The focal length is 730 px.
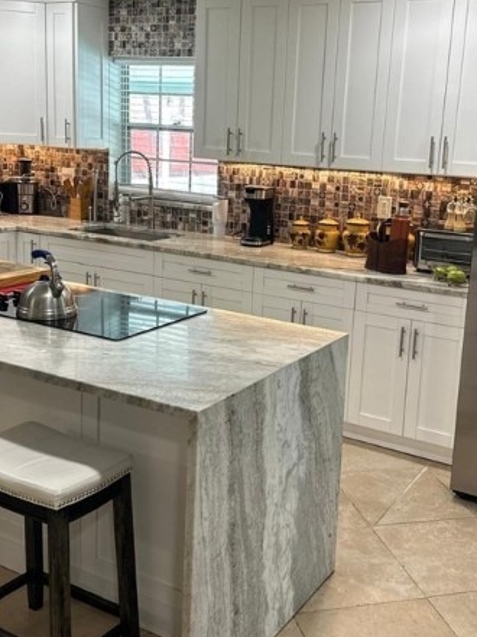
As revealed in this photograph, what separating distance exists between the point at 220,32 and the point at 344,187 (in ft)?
3.96

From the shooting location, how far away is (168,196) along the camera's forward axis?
17.1ft

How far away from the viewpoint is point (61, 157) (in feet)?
18.2

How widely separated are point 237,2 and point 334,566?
316cm

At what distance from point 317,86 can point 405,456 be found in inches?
82.8

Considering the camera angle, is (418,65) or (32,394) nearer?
(32,394)

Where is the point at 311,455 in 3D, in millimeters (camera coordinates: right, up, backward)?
(251, -463, -2540)

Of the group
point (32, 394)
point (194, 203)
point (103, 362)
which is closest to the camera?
point (103, 362)

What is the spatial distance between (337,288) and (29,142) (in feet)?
8.53

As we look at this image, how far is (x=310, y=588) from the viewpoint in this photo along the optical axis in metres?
2.72

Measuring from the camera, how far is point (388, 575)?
290 cm

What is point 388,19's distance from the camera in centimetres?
379

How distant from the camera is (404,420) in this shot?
384 centimetres

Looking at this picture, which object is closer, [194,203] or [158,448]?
[158,448]

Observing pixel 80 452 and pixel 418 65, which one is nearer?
pixel 80 452

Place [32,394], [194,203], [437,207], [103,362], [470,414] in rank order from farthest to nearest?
[194,203]
[437,207]
[470,414]
[32,394]
[103,362]

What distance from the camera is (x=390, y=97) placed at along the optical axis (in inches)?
153

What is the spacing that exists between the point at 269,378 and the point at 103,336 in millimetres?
604

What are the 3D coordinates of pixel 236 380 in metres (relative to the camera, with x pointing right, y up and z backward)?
(0.00, -0.17, -2.13)

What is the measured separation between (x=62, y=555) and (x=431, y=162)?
274 centimetres

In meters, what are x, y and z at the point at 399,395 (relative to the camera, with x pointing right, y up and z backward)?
(0.84, -0.40, -3.82)

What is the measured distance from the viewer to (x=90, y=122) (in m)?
5.12

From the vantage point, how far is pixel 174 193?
521 cm
